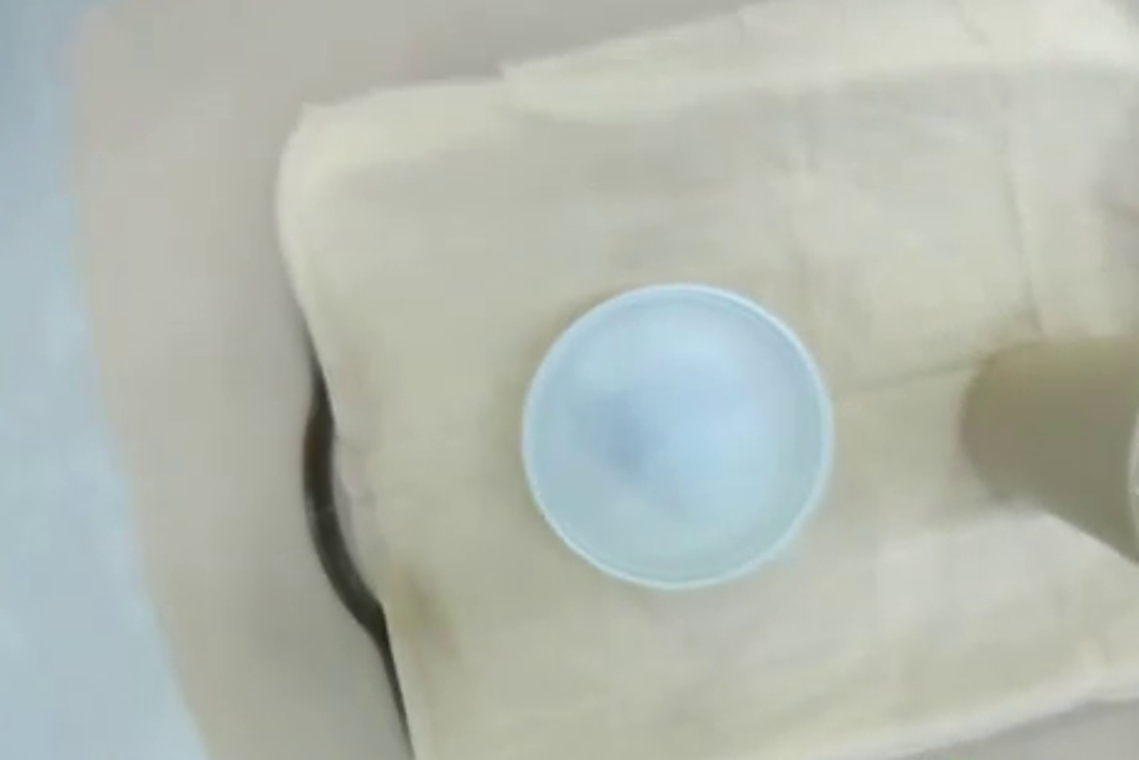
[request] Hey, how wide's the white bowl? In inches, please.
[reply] I'd say 5.0 inches.
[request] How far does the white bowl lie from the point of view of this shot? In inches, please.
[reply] 14.7 inches, roughly.
